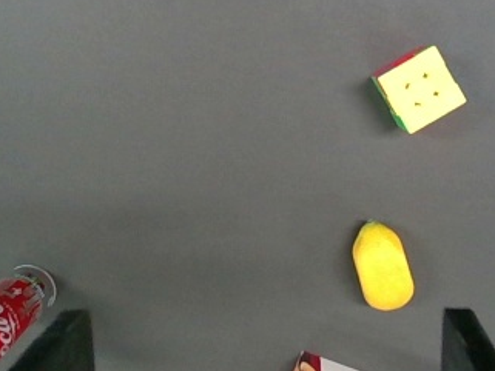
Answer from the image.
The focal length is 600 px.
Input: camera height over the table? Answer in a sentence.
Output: It's 559mm up.
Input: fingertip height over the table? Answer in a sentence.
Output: The tips are 411mm up.
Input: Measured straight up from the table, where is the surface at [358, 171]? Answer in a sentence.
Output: Its height is 0mm.
